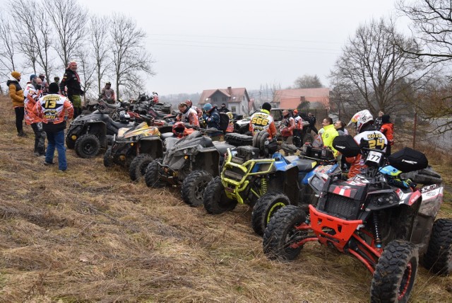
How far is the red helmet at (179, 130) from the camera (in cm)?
768.8
